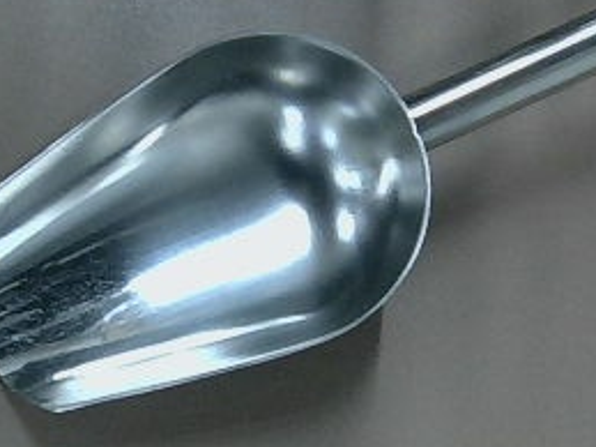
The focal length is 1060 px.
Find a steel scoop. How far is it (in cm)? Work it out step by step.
Position in the image: (205, 220)
Endpoints: (291, 35), (377, 314)
Span in pixels = √((377 − 291)² + (314 − 35)²) = 292 px
True span ≈ 9.0 cm
Depth = focal length × true span / span in pixels = 1060 × 9.0 / 292 = 32.7 cm
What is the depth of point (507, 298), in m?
0.364
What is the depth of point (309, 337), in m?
0.321
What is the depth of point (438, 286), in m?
0.362
